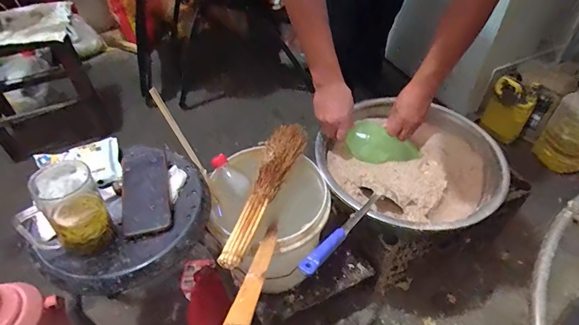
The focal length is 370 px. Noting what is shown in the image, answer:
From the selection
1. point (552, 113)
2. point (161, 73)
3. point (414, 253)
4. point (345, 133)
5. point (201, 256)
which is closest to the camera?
point (345, 133)

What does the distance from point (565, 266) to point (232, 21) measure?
148.5 centimetres

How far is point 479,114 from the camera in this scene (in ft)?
4.635

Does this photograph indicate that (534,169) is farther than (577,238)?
Yes

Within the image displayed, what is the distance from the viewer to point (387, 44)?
144.5cm

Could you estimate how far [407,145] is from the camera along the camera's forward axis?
917mm

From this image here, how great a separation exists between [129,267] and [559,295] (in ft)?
3.091

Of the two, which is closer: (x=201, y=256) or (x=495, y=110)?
(x=201, y=256)

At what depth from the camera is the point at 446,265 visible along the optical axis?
1044 millimetres

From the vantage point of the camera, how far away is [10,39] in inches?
41.30

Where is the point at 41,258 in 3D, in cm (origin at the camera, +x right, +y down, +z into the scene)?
(-37.8, 14.7, 56.3)

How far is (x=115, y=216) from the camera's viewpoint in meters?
0.622

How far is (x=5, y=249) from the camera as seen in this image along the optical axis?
1260 millimetres

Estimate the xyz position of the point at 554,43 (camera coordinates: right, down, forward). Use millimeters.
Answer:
(909, -408, 1269)

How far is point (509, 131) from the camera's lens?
128.7 centimetres

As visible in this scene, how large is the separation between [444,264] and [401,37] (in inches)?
33.71

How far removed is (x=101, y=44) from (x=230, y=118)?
67.4 centimetres

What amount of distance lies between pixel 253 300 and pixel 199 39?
1386 mm

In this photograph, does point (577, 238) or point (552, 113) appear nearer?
point (577, 238)

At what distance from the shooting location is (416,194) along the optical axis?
808 millimetres

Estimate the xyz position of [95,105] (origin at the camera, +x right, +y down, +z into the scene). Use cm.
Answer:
(-67.4, -19.9, 128.2)

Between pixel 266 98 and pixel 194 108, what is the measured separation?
315 mm

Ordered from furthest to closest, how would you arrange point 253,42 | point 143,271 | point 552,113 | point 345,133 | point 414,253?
point 253,42 → point 552,113 → point 414,253 → point 345,133 → point 143,271
